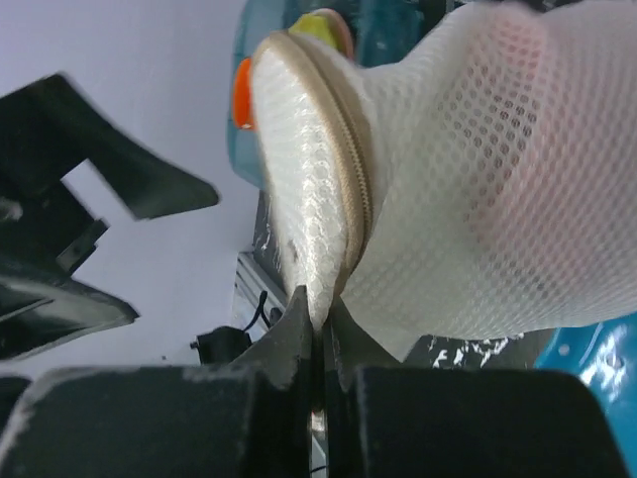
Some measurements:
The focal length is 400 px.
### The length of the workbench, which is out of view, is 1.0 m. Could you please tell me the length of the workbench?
1.0 m

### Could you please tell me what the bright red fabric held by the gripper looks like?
The fabric is white, not red.

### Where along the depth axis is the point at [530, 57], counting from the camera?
13.3 cm

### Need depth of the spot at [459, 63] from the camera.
13.3 cm

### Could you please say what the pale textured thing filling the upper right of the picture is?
It is a piece of white, textured, mesh-like fabric.

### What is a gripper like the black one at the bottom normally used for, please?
It is normally used for grasping and holding objects.

